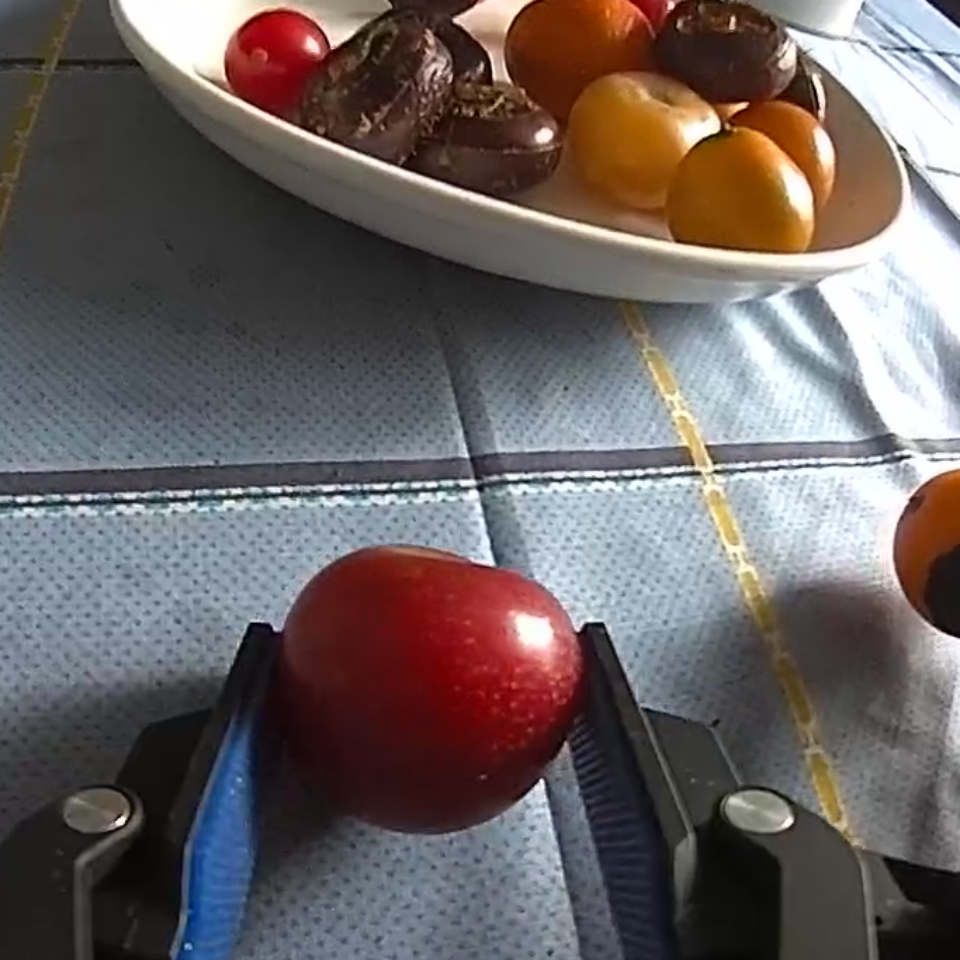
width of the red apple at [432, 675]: 0.038 m.
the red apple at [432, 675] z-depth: 0.099 m.
